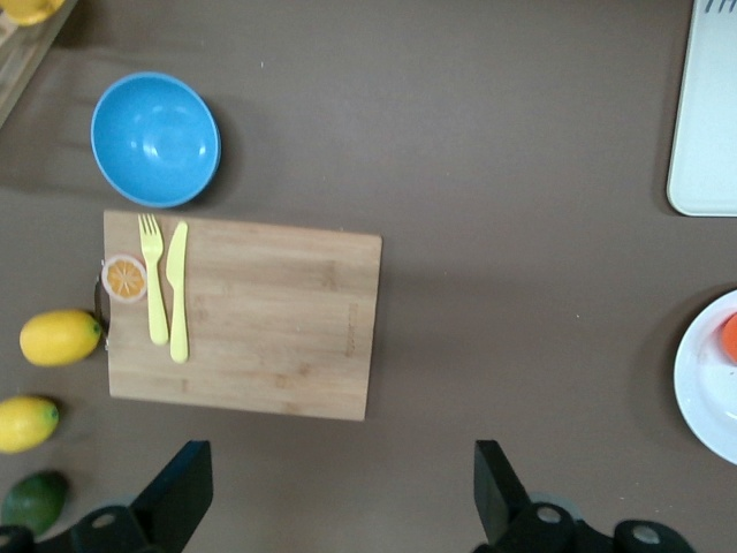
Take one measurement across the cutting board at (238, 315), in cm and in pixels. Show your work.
Real span: about 32.3 cm
Edges: (111, 302), (372, 329)
Span in pixels = sqrt((372 - 111)^2 + (329 - 302)^2) = 262 px
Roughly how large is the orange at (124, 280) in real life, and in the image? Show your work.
Real span: about 5.8 cm
Edges: (124, 255), (124, 302)
Span in pixels = 302 - 255 = 47 px
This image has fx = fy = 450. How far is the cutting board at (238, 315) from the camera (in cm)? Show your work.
Depth = focal length * real span / span in pixels = 450 * 32.3 / 262 = 55.5 cm
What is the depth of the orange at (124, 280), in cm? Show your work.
Depth = focal length * real span / span in pixels = 450 * 5.8 / 47 = 55.5 cm
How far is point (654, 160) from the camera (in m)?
0.513
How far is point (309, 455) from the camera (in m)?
0.595
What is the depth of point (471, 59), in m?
0.495
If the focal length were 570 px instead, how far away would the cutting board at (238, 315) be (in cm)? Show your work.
Depth = focal length * real span / span in pixels = 570 * 32.3 / 262 = 70.3 cm
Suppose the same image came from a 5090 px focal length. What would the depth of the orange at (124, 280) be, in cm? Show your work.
Depth = focal length * real span / span in pixels = 5090 * 5.8 / 47 = 628.1 cm
